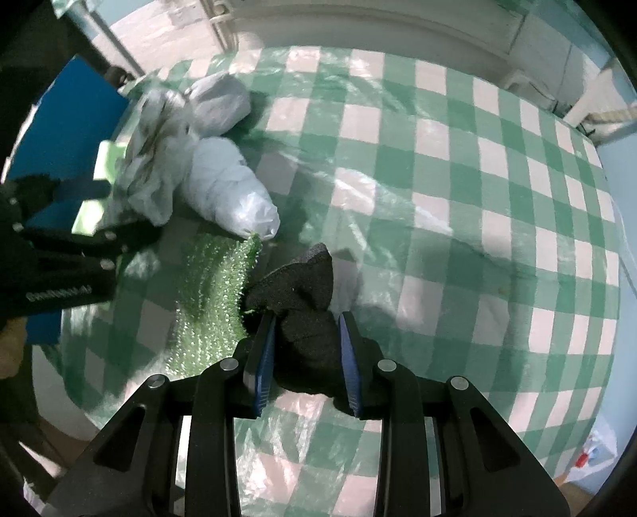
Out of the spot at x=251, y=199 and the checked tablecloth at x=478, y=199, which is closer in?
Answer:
The spot at x=251, y=199
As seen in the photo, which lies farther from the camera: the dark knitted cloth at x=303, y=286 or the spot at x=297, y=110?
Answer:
The spot at x=297, y=110
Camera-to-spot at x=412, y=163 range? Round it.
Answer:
0.15m
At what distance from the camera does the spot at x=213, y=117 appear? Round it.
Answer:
0.14m
